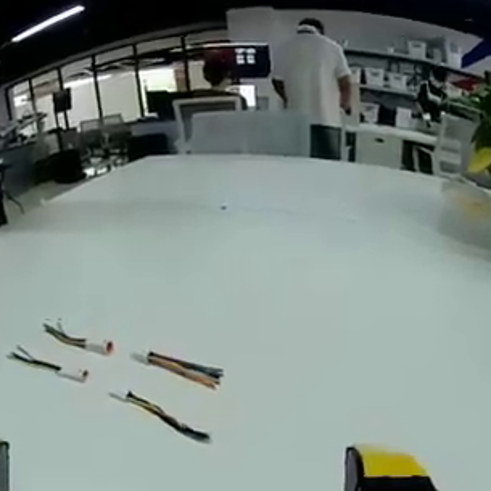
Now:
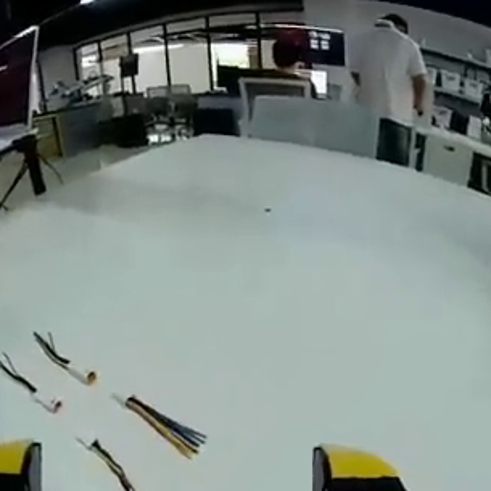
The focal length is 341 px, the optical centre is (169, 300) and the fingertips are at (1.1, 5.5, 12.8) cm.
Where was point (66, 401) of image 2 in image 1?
[91, 370]
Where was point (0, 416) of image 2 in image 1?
[29, 395]
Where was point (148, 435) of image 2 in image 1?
[174, 379]
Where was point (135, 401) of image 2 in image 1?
[155, 355]
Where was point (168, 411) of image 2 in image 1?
[185, 358]
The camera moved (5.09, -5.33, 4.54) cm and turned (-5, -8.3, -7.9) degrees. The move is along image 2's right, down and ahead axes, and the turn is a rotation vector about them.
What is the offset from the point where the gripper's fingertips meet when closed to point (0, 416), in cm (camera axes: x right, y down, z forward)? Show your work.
Same point in image 1: (29, 395)
Lens distortion: too large to triangulate
Depth ~ 24.8 cm
Right of the camera ~ -14.0 cm
Down from the camera ~ 9.6 cm
From the fingertips = (right, down, depth) - fingertips = (-14.0, 9.6, 24.8) - (1.1, 5.5, 12.8) = (-15.1, 4.1, 12.0) cm
Would closing now pinch that exact spot? no
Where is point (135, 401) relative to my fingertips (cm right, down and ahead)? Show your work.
Same point in image 1: (155, 355)
Lens distortion: small
Without the rotation = (155, 355) rotated by (5, 8.3, 7.9) degrees = (199, 326)
Parallax in y = 326 - 401 = -75 px
Pixels from centre = 326 - 300 = 26 px
Depth = (focal length * move down - pixels from centre * move ahead) / parallax = (341 * (-5.33) - 26 * 4.54) / (-75) = (-1817.53 - 118.04) / (-75) = -1935.57 / (-75) = 25.8 cm
Right of the camera ~ -2.6 cm
Down from the camera ~ 7.9 cm
From the fingertips = (right, down, depth) - fingertips = (-2.6, 7.9, 25.8) - (1.1, 5.5, 12.8) = (-3.7, 2.4, 13.0) cm
Would closing now pinch that exact spot? no
